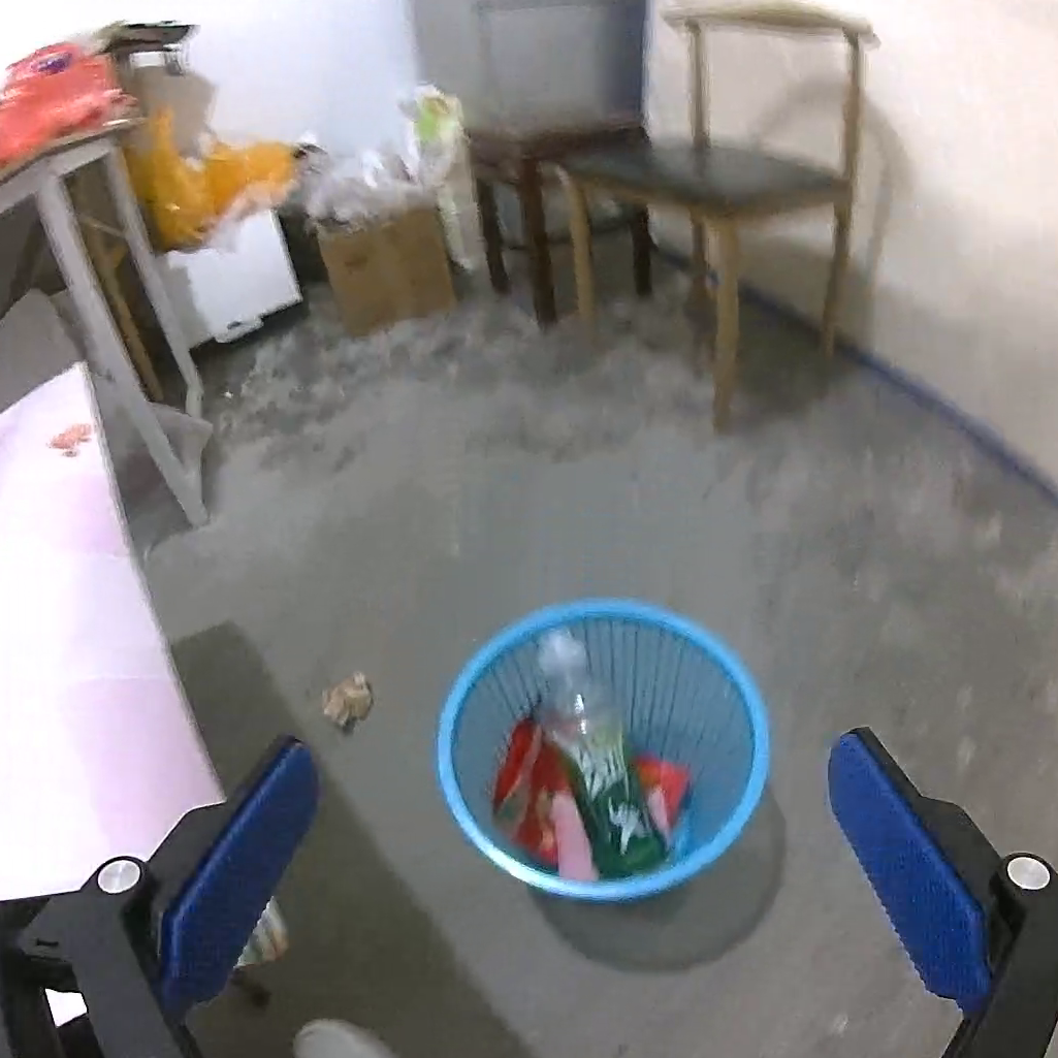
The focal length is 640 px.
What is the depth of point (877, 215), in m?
0.949
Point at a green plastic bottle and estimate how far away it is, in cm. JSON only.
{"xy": [579, 710], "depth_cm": 51.1}
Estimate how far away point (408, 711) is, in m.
0.725
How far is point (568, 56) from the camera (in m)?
1.286
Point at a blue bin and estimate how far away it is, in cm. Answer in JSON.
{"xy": [694, 710], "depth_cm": 55.8}
